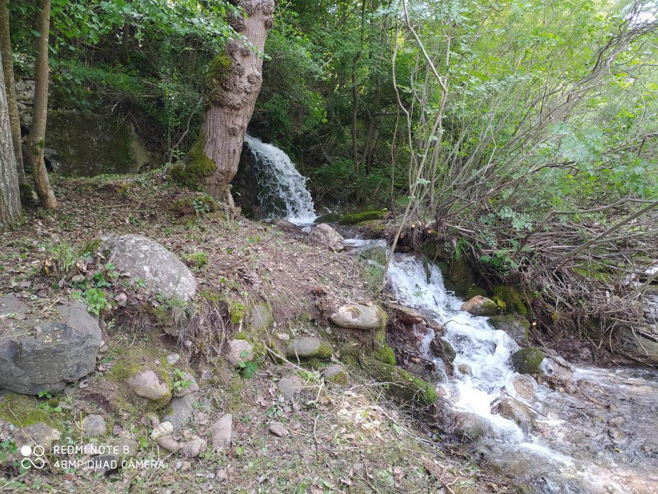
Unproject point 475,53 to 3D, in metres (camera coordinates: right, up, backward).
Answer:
(2.48, 3.27, -6.24)

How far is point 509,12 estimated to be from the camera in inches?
271

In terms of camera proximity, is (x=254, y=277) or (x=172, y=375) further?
(x=254, y=277)

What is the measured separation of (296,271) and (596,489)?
12.2ft

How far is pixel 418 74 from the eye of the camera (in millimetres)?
8750

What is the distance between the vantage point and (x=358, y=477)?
278cm

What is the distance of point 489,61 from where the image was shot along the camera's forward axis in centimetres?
645

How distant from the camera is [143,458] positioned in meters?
2.51

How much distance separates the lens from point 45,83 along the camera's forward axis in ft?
14.1

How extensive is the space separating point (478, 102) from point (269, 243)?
482 cm

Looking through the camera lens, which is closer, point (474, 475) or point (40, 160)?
point (474, 475)

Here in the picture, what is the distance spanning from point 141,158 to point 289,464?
8292mm

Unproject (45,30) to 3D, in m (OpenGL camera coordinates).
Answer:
(-3.20, 2.45, -4.17)

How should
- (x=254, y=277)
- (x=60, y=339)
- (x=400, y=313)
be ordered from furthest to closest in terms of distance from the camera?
(x=400, y=313), (x=254, y=277), (x=60, y=339)

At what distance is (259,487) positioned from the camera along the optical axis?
253 centimetres

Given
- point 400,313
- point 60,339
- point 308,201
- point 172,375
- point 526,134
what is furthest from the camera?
point 308,201

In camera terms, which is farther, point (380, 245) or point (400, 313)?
point (380, 245)

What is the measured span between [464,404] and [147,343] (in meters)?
3.65

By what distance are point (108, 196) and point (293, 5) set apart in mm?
8451

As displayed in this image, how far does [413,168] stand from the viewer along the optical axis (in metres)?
8.45

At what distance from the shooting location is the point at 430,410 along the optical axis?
13.4 feet

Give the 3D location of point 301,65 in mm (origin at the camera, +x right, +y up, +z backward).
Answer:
(-642, 4296, -8719)

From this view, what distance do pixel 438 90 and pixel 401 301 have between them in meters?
4.25
